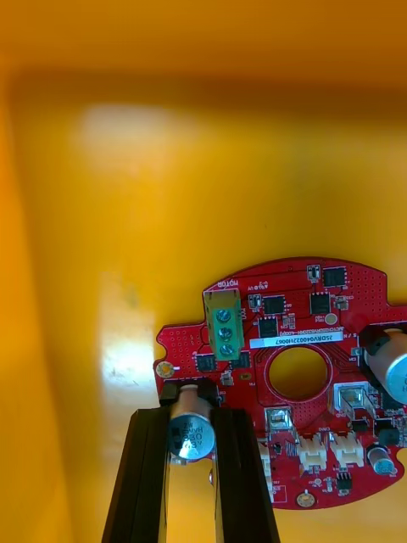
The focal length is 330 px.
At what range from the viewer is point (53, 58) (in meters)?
0.086

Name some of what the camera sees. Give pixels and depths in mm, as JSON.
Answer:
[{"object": "circuit board", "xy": [293, 335], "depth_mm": 109}]

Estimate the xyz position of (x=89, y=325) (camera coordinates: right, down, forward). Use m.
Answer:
(-0.036, 0.021, 0.114)

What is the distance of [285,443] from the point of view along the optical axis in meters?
0.120

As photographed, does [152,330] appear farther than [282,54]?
Yes

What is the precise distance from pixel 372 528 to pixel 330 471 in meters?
0.055

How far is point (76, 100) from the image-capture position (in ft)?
0.295

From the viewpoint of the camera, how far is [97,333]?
115mm

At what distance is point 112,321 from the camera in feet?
0.373

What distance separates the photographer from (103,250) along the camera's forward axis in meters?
0.105

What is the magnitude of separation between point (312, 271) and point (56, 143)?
0.277ft

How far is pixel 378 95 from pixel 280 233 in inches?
1.72

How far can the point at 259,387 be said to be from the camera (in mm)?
116

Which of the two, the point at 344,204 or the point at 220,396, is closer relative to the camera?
the point at 344,204

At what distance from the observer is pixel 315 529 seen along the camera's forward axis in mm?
146

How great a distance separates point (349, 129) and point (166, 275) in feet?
0.220

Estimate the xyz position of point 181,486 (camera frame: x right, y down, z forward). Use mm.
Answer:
(-6, 95, 141)

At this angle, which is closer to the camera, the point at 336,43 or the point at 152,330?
the point at 336,43
